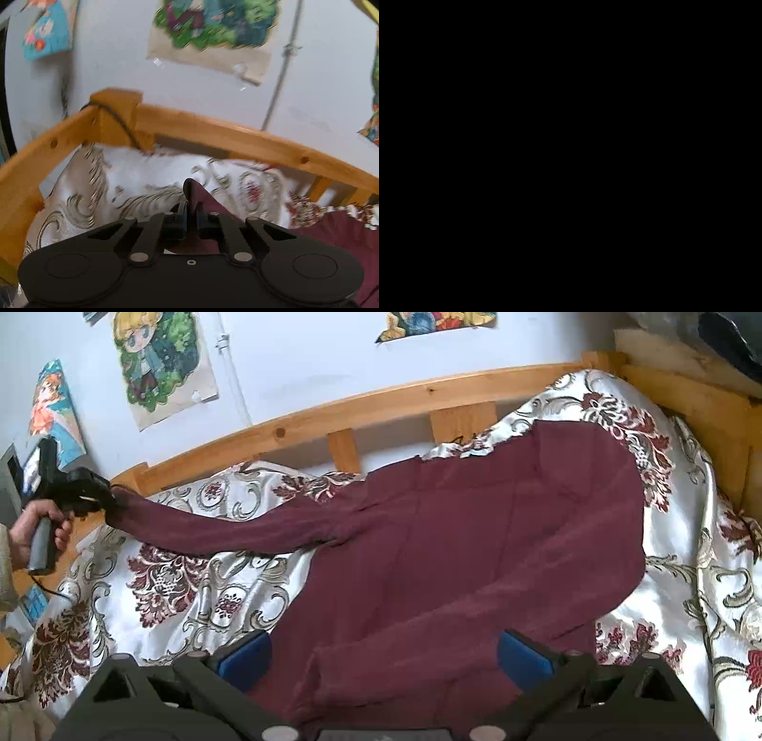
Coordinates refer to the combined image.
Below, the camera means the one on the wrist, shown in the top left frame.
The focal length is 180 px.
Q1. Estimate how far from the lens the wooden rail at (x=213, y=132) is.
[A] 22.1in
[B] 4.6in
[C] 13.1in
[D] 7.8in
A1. C

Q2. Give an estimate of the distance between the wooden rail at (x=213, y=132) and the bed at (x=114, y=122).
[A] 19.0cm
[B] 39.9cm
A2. A

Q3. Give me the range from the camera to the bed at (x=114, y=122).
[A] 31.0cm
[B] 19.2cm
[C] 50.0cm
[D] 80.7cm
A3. A

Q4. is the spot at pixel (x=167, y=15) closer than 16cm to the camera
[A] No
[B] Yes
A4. A

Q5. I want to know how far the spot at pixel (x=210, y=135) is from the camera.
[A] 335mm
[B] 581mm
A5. A

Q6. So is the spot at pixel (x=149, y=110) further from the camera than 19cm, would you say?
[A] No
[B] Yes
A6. B

